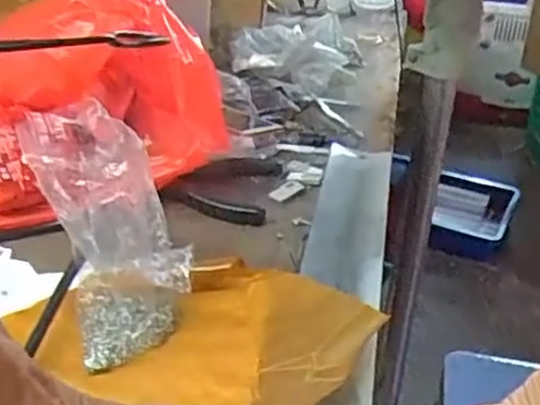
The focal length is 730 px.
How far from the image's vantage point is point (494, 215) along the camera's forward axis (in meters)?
1.97

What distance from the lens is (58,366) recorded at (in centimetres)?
39.4

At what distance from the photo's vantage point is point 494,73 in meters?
2.58

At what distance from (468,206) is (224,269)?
1.63 m

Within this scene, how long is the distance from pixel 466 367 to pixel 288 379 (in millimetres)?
943

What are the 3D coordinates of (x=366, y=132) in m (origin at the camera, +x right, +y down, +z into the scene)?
(0.093, -0.067, 0.705)

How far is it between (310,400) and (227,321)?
90mm

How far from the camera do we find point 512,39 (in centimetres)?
259.6

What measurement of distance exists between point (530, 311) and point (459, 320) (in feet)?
0.55

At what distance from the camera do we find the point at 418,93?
0.84m

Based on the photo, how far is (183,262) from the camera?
1.458ft

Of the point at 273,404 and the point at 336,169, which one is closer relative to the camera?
the point at 273,404

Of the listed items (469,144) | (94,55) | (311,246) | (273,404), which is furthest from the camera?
(469,144)

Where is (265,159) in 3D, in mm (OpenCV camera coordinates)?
(-4, -36, 625)

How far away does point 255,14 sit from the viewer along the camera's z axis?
36.74 inches

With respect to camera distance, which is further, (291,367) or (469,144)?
(469,144)

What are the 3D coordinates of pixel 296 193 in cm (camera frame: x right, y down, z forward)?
(2.1, -0.7, 58.9)

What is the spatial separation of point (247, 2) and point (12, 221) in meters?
0.49

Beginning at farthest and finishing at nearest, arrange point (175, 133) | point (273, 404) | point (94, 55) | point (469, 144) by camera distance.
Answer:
point (469, 144) → point (175, 133) → point (94, 55) → point (273, 404)

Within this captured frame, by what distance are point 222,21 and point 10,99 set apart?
355 millimetres

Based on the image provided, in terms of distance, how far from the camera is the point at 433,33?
81.0 centimetres

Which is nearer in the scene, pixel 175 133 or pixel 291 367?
pixel 291 367

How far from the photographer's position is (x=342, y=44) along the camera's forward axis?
87.6 cm
